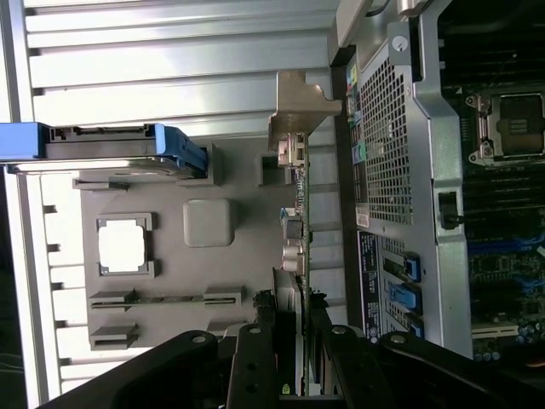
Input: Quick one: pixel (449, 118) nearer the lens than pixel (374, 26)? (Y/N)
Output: Y
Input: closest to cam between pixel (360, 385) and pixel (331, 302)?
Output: Pixel (360, 385)
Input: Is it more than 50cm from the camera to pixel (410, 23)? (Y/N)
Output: N
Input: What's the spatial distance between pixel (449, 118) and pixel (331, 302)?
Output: Approx. 22.7cm
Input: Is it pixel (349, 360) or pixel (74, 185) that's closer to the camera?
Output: Pixel (349, 360)
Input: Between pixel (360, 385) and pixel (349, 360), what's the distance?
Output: Approx. 1.1cm
